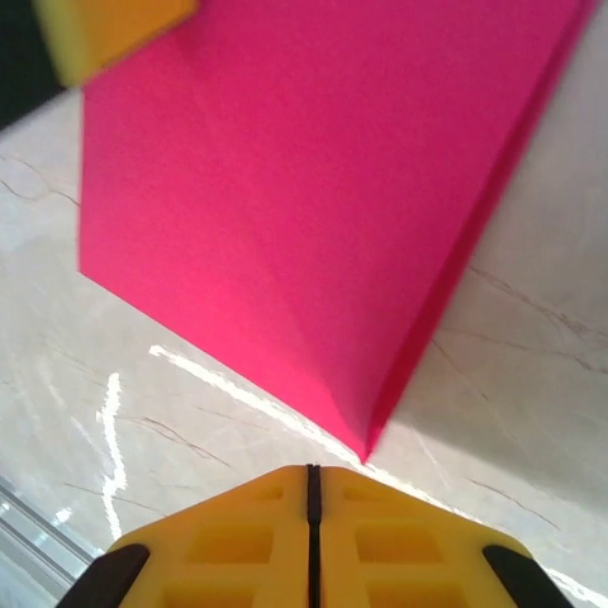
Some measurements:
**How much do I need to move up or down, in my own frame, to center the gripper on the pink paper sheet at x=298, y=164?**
5.5 centimeters up

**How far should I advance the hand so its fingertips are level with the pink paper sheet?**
~2.8 centimeters

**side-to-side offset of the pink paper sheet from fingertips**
0.3 centimeters to the left

